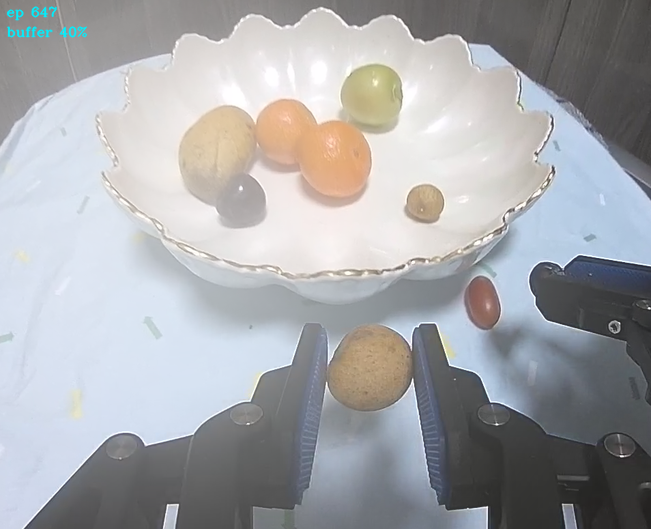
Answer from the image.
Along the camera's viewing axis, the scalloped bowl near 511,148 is 0.247 meters out.
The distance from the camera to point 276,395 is 0.093 meters.
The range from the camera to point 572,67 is 0.396 meters.
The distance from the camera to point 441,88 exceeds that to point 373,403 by 0.192 meters.
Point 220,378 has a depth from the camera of 0.197 meters.
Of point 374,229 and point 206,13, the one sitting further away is point 206,13.
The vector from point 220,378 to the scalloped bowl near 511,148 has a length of 0.223 meters.
